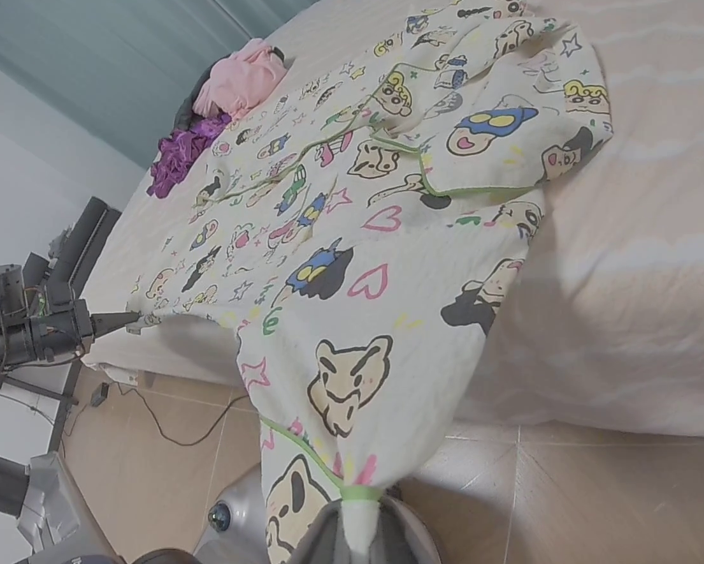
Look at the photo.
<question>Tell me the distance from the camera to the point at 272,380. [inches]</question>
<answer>5.3</answer>
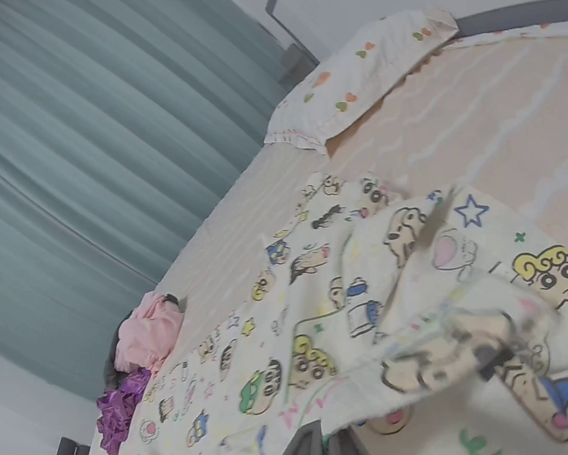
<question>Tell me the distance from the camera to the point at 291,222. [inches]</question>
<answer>15.7</answer>
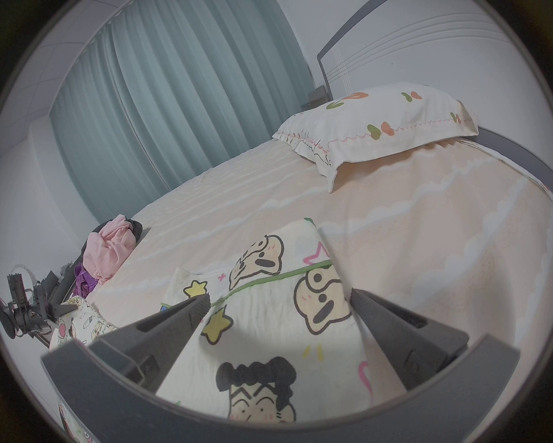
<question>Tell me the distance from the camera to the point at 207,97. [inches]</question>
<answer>36.5</answer>
